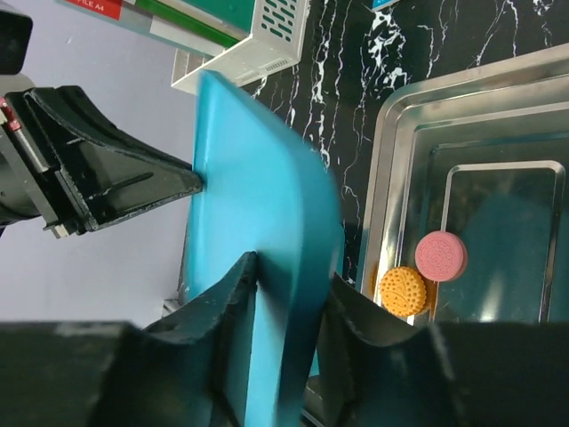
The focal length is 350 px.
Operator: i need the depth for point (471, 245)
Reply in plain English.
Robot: Point (471, 245) sits 11.8 in from the camera.
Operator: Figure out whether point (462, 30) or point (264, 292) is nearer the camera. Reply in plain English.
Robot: Of point (264, 292) and point (462, 30), the shallower in depth is point (264, 292).
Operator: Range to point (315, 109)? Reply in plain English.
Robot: From the lens, point (315, 109) is about 19.2 in away.
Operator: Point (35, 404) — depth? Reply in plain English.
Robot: Measured from the camera, point (35, 404) is 1.2 in away.
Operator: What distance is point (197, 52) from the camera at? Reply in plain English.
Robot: From where the picture was taken, point (197, 52) is about 22.4 in away.
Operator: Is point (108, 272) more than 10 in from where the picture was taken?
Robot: yes
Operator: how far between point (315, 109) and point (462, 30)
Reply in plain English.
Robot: The segment joining point (315, 109) and point (462, 30) has a length of 8.1 in.
